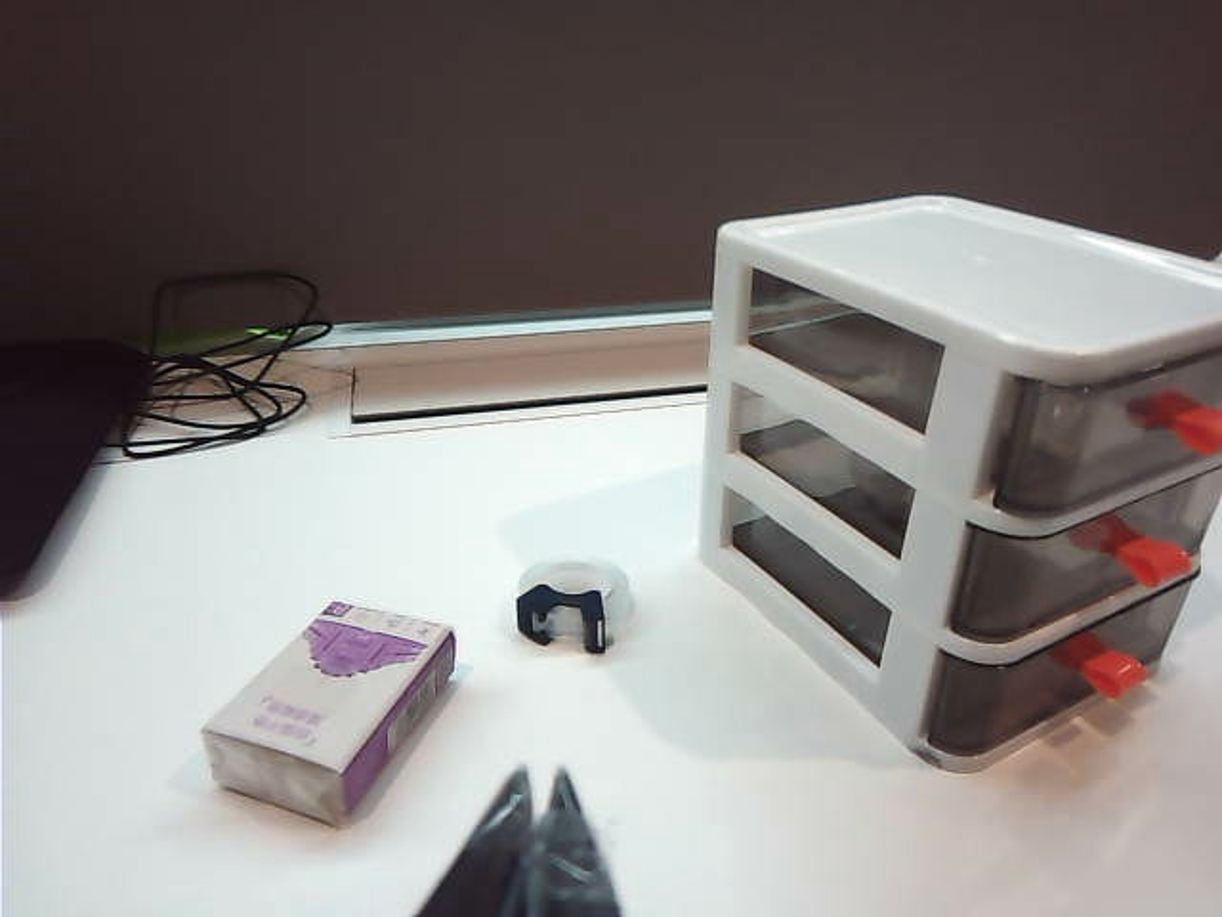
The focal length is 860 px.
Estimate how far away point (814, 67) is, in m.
0.619
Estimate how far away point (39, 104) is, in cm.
52.0
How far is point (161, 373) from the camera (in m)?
0.593
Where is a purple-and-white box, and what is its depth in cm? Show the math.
Location: (337, 707)
Edges: (275, 659), (395, 754)
Span in pixels = sqrt((395 - 275)^2 + (754 - 659)^2) = 153 px
True span: about 5.5 cm
Depth = focal length * true span / span in pixels = 860 * 5.5 / 153 = 30.9 cm
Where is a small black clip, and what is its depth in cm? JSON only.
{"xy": [564, 608], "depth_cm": 35.9}
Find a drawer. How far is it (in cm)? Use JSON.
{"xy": [955, 459], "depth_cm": 26.6}
